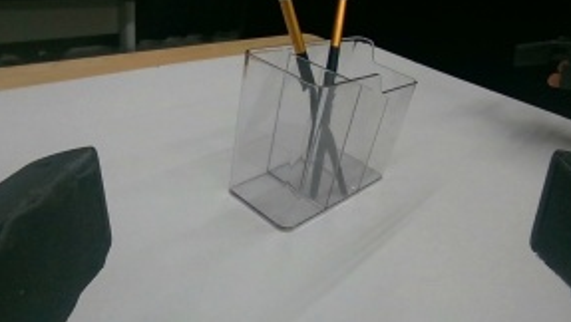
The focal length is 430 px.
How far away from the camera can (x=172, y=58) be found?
23.02 inches

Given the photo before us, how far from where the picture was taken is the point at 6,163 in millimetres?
293

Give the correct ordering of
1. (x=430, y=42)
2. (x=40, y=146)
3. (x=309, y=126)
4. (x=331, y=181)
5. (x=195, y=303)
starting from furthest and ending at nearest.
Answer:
(x=430, y=42)
(x=40, y=146)
(x=331, y=181)
(x=309, y=126)
(x=195, y=303)

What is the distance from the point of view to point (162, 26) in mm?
2640

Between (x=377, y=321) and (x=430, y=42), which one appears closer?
(x=377, y=321)

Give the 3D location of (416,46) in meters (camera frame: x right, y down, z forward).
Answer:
(0.320, -0.277, 1.058)

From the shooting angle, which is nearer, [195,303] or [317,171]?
[195,303]

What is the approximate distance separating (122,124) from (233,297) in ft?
0.674

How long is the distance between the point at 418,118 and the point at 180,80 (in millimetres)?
274

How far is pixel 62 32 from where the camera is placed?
5.757 feet

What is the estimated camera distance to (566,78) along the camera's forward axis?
40.5 cm

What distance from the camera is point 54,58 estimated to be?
84.20 inches

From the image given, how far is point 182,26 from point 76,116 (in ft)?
8.380

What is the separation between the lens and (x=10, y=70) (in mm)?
463

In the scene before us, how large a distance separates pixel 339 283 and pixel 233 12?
2964mm

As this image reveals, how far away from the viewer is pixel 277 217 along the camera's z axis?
0.282m

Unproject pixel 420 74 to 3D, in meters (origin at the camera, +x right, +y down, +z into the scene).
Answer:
(0.208, -0.132, 0.665)
